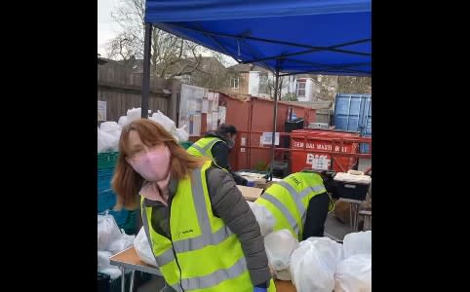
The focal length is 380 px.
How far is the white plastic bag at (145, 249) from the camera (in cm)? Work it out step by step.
Edges: (142, 226), (156, 266)
Physical size ≈ 27.8 cm
Size in the image = √((156 - 142)² + (266 - 226)²) = 42 px
Distance = focal length × physical size / size in the image = 380 × 27.8 / 42 = 251.5 cm
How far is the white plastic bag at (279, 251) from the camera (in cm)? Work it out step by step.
Edges: (278, 230), (290, 280)
Physical size ≈ 31.2 cm
Size in the image = √((290 - 278)² + (280 - 230)²) = 51 px
Distance = focal length × physical size / size in the image = 380 × 31.2 / 51 = 232.5 cm
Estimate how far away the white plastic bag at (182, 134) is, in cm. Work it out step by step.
Edges: (182, 125), (186, 141)
Physical size ≈ 22.4 cm
Size in the image = √((186 - 182)² + (141 - 125)²) = 16 px
Distance = focal length × physical size / size in the image = 380 × 22.4 / 16 = 532.0 cm
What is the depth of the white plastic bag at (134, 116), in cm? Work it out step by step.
Edges: (126, 115), (141, 115)
Physical size ≈ 17.0 cm
Size in the image = 141 - 126 = 15 px
Distance = focal length × physical size / size in the image = 380 × 17.0 / 15 = 430.7 cm
